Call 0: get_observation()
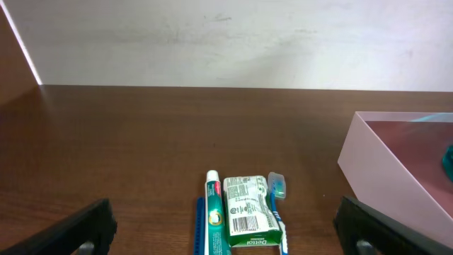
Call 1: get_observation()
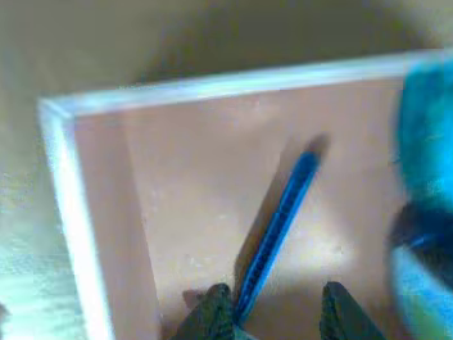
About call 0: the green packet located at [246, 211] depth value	250 mm
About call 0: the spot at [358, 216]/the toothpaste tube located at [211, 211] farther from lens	The toothpaste tube located at [211, 211]
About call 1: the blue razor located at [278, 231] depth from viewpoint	241 mm
